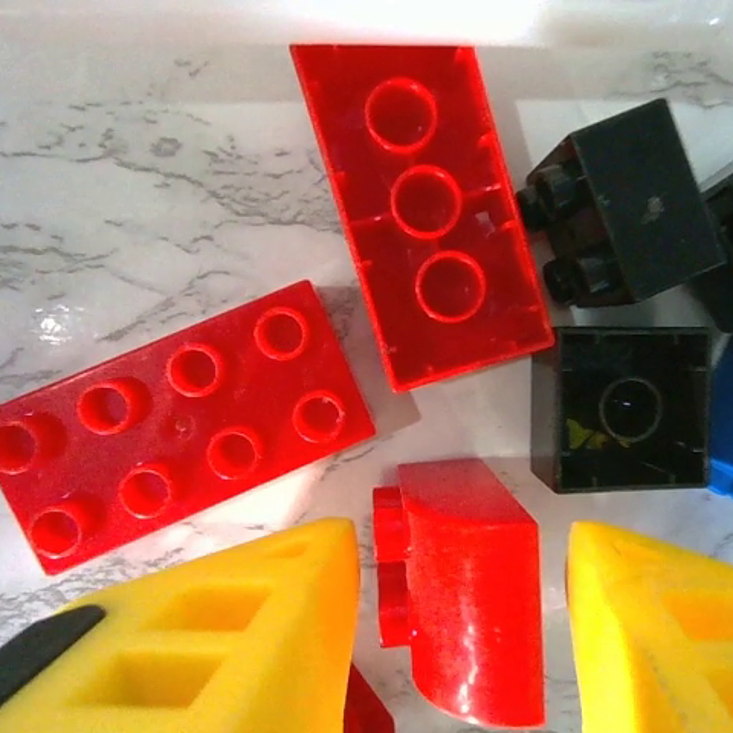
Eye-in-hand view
(1) If the picture were rotated 270 degrees clockwise, would the marble appear above or below the red lego at <403, 122>?
A. above
B. below
Solution: B. below
(2) Which way should I push the marble to get it farther from the red lego at <403, 122>: left or right, from the camera's view?
A. right
B. left
Solution: B. left
